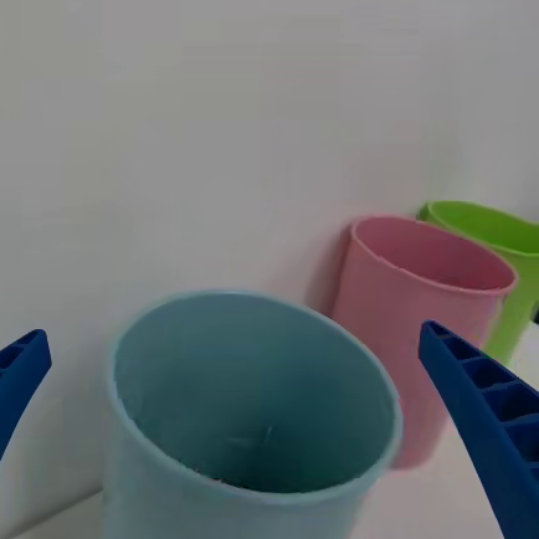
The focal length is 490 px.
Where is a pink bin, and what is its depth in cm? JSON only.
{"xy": [420, 299], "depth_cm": 43.6}
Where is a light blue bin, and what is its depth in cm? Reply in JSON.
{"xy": [242, 498], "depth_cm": 20.4}
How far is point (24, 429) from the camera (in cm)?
35.3
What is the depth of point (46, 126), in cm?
28.9
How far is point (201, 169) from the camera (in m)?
0.38
